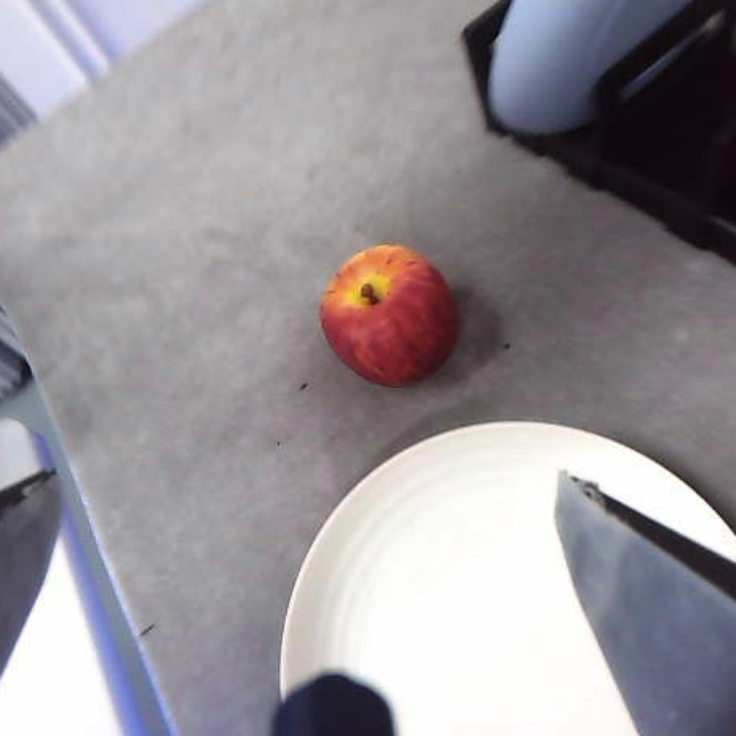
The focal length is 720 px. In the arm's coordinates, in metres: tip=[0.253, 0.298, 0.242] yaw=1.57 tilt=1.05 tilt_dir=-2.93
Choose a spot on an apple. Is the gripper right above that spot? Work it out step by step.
Apple: pixel (388, 313)
Where the gripper would land: (500, 716)
Offset right in the picture ≈ -0.021 m
Offset up in the picture ≈ 0.171 m
Picture right, in the arm's axes = (cos(yaw), sin(yaw)) = (cos(1.57), sin(1.57)) = (0.001, 1.000)
Picture up, in the arm's axes = (-sin(yaw), cos(yaw)) = (-1.000, 0.001)
Move = offset right × picture right + offset up × picture up = -0.021 × (0.001, 1.000) + 0.171 × (-1.000, 0.001) = (-0.171, -0.021) m
Goal = tip + move = (0.253, 0.298) + (-0.171, -0.021) = (0.082, 0.277) m
Length of the move = √((-0.171)² + (-0.021)²) = 0.172 m
Lined up (within 0.02 m)? 0.172 ≥ 0.02, so no
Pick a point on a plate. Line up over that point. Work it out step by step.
Plate: pixel (435, 596)
Where the gripper would land: (500, 716)
Offset right in the picture ≈ -0.023 m
Offset up in the picture ≈ 0.051 m
Picture right, in the arm's axes = (cos(yaw), sin(yaw)) = (cos(1.57), sin(1.57)) = (0.001, 1.000)
Picture up, in the arm's axes = (-sin(yaw), cos(yaw)) = (-1.000, 0.001)
Move = offset right × picture right + offset up × picture up = -0.023 × (0.001, 1.000) + 0.051 × (-1.000, 0.001) = (-0.051, -0.023) m
Goal = tip + move = (0.253, 0.298) + (-0.051, -0.023) = (0.202, 0.275) m
Length of the move = √((-0.051)² + (-0.023)²) = 0.056 m
Lined up before the move (within 0.02 m)? 0.056 ≥ 0.02, so no
